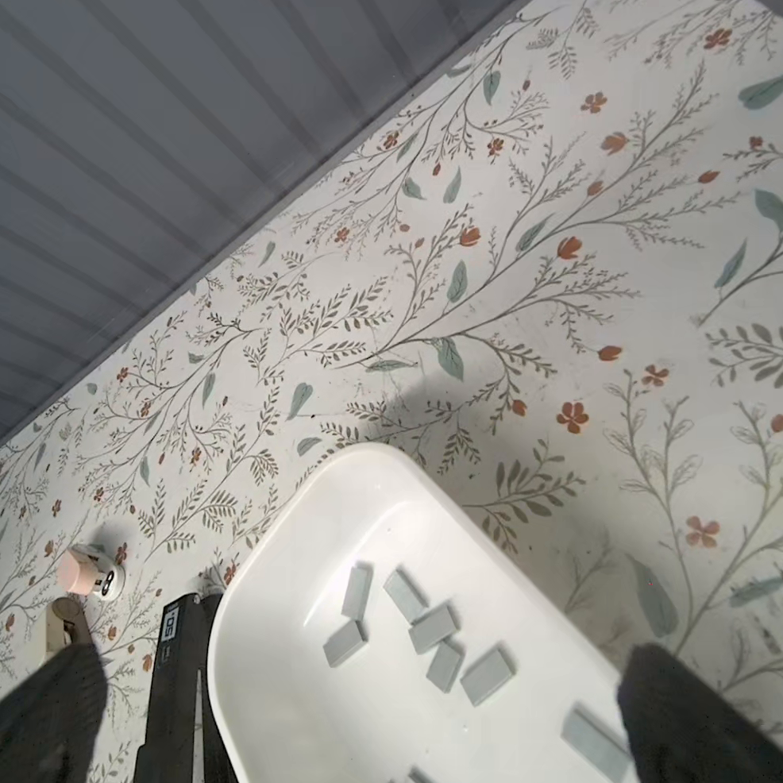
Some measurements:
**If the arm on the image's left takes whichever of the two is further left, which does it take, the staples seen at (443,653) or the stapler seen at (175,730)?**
the stapler

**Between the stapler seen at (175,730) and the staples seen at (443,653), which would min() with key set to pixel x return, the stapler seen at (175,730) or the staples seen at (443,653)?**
the stapler

